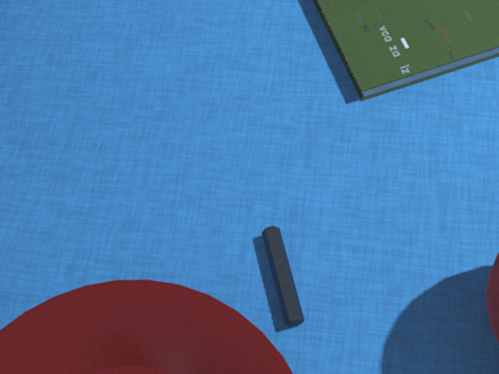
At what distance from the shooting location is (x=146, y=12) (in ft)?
1.444

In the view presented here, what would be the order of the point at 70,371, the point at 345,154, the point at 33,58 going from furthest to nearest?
the point at 33,58 → the point at 345,154 → the point at 70,371

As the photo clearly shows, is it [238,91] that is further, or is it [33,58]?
[33,58]

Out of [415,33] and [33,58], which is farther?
[33,58]

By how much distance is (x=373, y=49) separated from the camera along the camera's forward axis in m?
0.396

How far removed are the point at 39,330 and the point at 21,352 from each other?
1.2 cm

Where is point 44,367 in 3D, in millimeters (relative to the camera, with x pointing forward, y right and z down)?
(332, -94, 83)

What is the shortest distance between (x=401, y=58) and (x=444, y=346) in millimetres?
155

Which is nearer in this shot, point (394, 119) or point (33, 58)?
point (394, 119)

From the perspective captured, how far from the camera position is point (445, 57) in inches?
15.29

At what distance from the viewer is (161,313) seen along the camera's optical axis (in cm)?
33.4

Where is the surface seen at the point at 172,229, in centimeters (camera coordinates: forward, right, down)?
(36.9, -3.9, 2.2)

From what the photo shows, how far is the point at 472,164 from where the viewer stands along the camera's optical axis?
0.367 metres

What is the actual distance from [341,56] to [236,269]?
0.138 meters

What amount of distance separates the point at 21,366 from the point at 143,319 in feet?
0.195

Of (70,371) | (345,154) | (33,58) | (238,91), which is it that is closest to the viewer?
(70,371)

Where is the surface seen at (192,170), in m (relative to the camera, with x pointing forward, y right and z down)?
(0.384, -0.030, -0.009)

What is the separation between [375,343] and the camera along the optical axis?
0.330 metres

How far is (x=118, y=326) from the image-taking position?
0.336 meters

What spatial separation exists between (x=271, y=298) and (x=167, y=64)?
15.6 cm

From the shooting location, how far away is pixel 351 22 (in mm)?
407

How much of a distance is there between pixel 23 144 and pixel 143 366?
149mm

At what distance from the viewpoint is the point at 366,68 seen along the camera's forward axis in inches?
15.39
